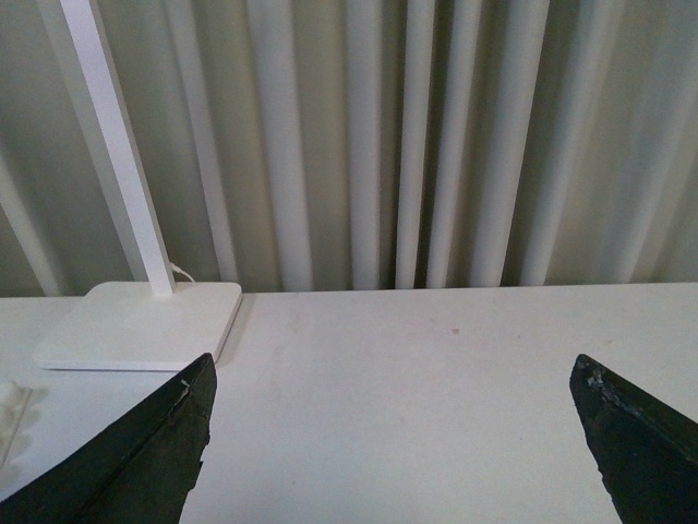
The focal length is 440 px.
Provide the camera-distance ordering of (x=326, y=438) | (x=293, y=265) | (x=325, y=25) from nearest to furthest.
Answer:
(x=326, y=438), (x=325, y=25), (x=293, y=265)

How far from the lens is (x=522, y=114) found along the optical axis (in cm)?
50.6

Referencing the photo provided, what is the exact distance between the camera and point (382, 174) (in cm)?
58.6

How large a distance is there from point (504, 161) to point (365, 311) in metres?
0.264

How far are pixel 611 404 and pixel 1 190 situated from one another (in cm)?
74.1

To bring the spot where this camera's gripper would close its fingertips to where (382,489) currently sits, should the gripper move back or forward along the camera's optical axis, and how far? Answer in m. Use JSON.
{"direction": "forward", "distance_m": 0.259}

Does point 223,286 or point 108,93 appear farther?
point 223,286

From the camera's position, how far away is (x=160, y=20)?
50.3 centimetres

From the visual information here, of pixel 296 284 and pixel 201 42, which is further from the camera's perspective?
pixel 296 284

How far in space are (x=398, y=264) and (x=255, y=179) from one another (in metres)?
0.237

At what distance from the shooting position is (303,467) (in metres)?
0.379

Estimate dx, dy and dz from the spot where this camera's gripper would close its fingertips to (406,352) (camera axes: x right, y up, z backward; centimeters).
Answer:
(5.9, -7.8, -41.5)

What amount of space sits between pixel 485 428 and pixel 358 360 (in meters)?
0.156

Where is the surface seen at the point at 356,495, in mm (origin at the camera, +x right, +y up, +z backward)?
(5, -187, -356)

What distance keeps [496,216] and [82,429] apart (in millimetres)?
536

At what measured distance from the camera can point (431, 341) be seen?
534 millimetres

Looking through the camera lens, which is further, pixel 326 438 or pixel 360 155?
pixel 360 155

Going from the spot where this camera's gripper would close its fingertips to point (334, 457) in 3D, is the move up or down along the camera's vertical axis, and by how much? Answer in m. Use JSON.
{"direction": "down", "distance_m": 0.148}

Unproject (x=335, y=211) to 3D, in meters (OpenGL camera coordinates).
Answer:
(-0.020, 0.081, -0.631)

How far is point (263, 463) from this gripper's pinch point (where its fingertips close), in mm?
332

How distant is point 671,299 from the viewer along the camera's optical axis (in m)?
0.604

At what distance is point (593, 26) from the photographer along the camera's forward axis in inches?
18.61

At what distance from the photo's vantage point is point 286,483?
14.41 inches

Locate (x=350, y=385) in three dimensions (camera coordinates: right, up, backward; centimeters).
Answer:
(0.1, -12.7, -46.6)

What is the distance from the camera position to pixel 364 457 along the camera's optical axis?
387 millimetres

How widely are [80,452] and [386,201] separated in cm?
56.0

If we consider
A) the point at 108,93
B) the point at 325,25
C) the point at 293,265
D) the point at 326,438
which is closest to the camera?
the point at 326,438
